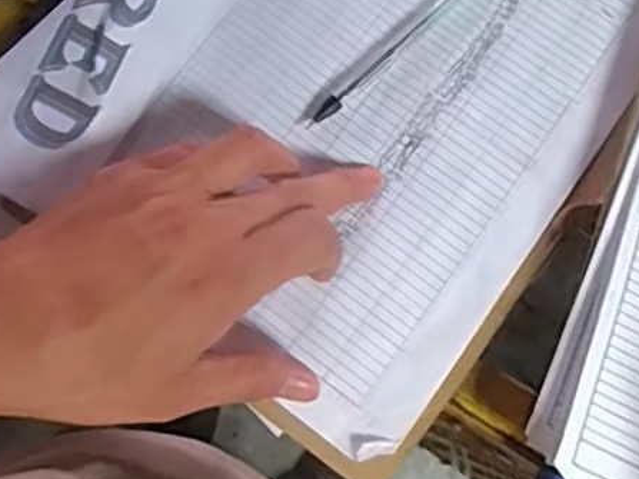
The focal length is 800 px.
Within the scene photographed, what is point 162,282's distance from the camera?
28.9 centimetres

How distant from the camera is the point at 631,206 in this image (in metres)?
0.35

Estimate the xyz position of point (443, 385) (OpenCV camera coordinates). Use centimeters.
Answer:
(5.6, 6.4, 36.9)

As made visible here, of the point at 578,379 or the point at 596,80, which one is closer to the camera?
the point at 578,379

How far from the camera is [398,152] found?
0.38m

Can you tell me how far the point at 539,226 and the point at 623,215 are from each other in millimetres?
39

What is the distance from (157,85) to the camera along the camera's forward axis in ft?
1.24

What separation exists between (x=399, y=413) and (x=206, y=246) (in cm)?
12.9

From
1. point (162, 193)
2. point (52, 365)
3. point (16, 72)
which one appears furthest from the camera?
point (16, 72)

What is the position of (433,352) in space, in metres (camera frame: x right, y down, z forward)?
(0.052, 0.050, 0.370)

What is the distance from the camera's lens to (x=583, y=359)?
33.7 cm

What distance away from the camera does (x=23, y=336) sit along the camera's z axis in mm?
279

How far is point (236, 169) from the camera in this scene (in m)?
0.33

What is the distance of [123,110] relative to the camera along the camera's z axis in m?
0.37

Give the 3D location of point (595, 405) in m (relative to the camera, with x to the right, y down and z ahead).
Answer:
(0.111, 0.065, 0.332)

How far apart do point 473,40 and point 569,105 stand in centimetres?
5.6

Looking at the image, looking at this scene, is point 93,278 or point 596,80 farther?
point 596,80

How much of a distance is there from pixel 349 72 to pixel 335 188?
0.07 m

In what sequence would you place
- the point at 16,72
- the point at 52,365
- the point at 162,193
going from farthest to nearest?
1. the point at 16,72
2. the point at 162,193
3. the point at 52,365

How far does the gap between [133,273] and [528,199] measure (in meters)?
0.19

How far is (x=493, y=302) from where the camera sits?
37.4 cm

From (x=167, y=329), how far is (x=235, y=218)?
2.05 inches
